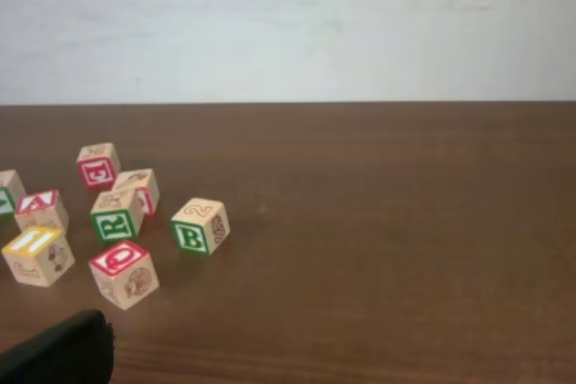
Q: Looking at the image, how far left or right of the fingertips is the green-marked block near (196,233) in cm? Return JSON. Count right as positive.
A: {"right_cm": -11.4}
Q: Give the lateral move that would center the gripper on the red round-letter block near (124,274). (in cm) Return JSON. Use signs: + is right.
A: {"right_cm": -14.8}
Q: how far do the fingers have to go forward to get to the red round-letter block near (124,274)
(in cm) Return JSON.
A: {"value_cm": 19.2}
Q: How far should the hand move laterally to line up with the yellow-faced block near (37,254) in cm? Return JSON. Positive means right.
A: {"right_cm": -21.9}
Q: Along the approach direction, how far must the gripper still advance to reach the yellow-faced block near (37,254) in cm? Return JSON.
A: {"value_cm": 21.4}
